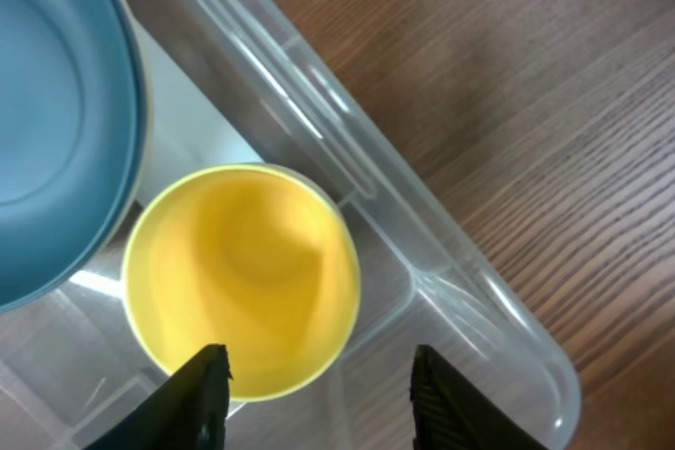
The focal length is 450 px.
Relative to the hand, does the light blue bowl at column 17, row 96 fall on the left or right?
left
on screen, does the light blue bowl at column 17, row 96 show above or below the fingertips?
above
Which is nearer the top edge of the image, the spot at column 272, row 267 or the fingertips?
the spot at column 272, row 267
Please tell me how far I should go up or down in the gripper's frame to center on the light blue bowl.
2.4 centimeters up
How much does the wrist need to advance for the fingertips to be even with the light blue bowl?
roughly 16.2 centimeters
